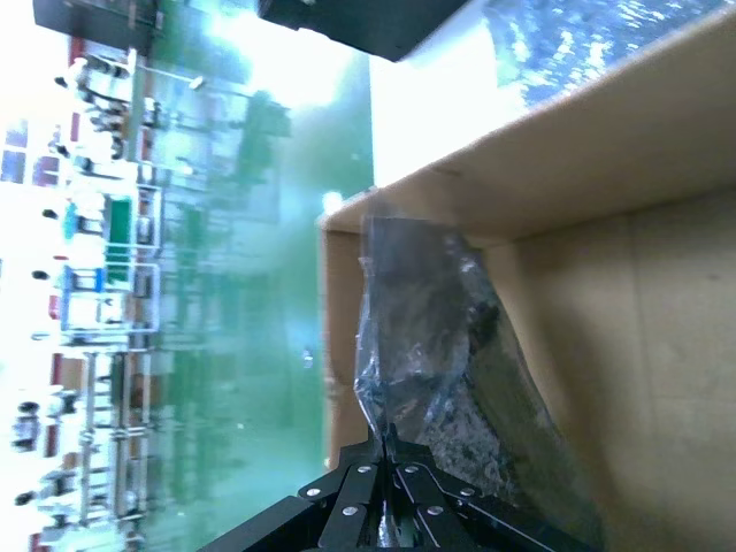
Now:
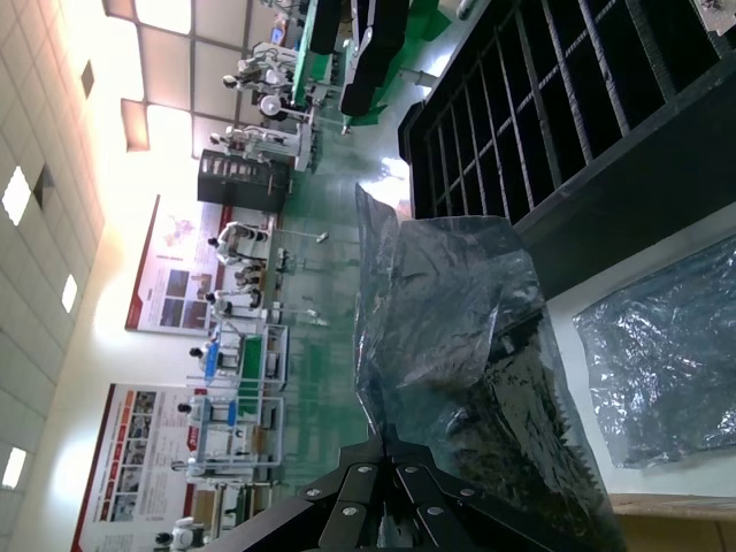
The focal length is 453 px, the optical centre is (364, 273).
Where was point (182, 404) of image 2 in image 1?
[37, 271]
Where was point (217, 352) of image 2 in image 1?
[77, 215]
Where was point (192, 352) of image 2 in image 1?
[45, 213]
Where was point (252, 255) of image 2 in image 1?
[109, 95]
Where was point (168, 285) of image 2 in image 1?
[6, 135]
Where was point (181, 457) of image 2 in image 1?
[41, 326]
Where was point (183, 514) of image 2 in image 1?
[50, 383]
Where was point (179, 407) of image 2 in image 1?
[35, 274]
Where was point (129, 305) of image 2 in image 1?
out of view
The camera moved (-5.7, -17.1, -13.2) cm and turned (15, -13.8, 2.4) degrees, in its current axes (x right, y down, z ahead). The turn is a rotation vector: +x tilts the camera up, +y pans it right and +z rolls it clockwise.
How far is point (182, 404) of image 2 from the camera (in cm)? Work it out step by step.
Match in image 1: (37, 271)
Lens distortion: small
Without the rotation = (37, 271) rotated by (-15, 13.8, -2.4) degrees = (176, 396)
Shift in y = 396 - 404 = -8 px, too small to triangulate
Depth by eye ≈ 655.8 cm
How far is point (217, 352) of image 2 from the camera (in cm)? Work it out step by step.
Match in image 1: (77, 215)
Lens distortion: small
Without the rotation = (77, 215) rotated by (-15, 13.8, -2.4) degrees = (212, 343)
Shift in y = 343 - 352 = -9 px, too small to triangulate
Depth by eye ≈ 635.0 cm
